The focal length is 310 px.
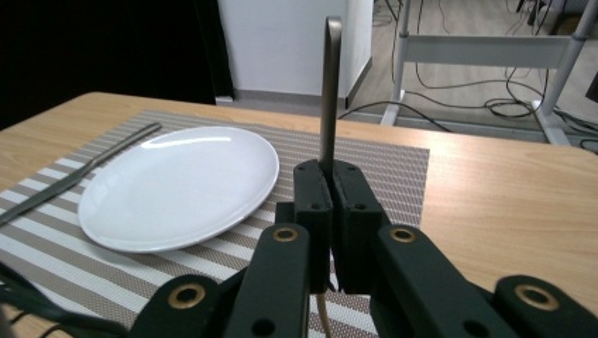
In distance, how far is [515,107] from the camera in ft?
5.659

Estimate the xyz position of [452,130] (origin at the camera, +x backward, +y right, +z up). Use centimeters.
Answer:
(-157.4, 79.7, 20.4)

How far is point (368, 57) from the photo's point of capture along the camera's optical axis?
7.668 feet

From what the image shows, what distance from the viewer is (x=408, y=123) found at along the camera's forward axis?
166.6cm

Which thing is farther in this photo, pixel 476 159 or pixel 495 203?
pixel 476 159

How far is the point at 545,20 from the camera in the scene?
115.47 inches

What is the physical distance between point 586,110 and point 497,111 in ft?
1.610

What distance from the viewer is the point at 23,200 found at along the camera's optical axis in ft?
1.106

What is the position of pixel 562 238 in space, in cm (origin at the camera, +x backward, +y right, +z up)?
(-24.5, 21.3, -5.6)

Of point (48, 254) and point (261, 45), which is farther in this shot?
point (261, 45)

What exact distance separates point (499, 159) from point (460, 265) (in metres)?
0.163

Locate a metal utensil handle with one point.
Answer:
(329, 90)

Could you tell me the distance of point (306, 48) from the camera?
1733 mm

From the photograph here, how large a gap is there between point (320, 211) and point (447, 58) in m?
1.840

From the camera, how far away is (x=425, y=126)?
1628 millimetres

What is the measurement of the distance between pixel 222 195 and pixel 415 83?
207.8cm

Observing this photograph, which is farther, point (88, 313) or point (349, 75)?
point (349, 75)

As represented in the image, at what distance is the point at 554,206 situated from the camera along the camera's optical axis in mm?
272
